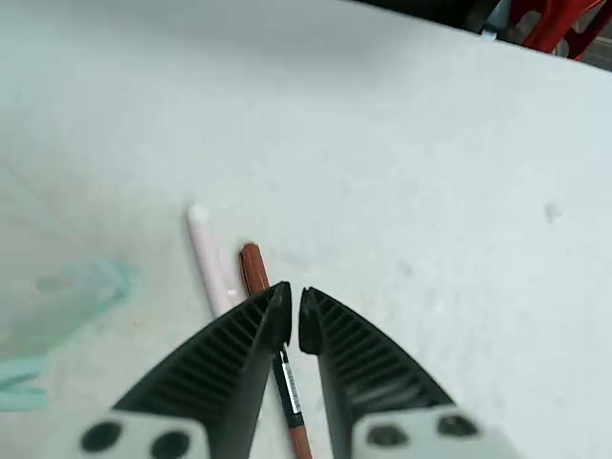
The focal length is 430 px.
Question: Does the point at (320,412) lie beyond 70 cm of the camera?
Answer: No.

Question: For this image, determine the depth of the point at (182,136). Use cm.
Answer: 33 cm.

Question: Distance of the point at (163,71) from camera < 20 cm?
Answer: No.

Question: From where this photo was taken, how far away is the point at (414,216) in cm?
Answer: 35 cm.

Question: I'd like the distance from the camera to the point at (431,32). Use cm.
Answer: 41 cm.

